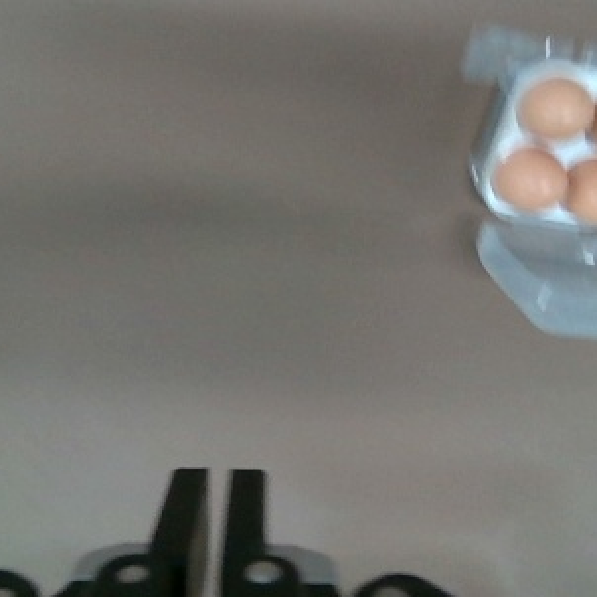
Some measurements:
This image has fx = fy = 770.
How much is the width of the egg at pixel 530,178 in cm?
I'd estimate 4.1 cm.

Along the viewing direction, how far away is the egg at pixel 530,178 in cm?
That's 45.7 cm.

